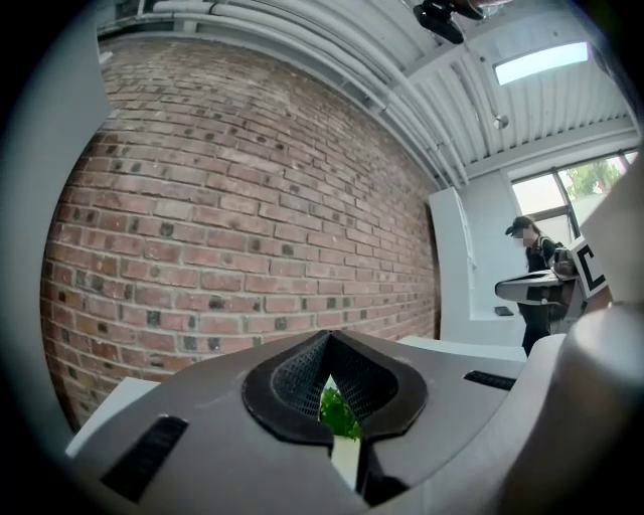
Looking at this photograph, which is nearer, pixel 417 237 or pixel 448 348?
pixel 448 348

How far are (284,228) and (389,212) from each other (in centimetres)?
69.2

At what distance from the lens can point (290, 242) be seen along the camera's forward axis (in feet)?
1.646

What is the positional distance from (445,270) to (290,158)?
1.377 m

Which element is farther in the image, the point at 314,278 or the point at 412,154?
the point at 412,154

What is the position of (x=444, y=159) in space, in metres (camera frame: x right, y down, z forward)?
(1.404, -1.158, 1.331)

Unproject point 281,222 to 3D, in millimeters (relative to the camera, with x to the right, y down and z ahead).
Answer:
(-146, -117, 492)

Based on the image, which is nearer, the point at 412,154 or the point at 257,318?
the point at 257,318

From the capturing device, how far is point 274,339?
41.9cm

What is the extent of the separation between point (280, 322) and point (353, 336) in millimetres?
407

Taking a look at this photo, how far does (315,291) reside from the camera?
526 millimetres

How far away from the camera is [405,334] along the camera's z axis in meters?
0.811

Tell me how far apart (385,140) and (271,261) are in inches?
55.02

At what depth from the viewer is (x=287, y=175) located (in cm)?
52.2

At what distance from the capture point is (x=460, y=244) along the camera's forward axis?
100.7cm

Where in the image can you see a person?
(528, 252)

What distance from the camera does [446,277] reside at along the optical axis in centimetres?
107.8

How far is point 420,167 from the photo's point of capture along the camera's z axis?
1.503 m
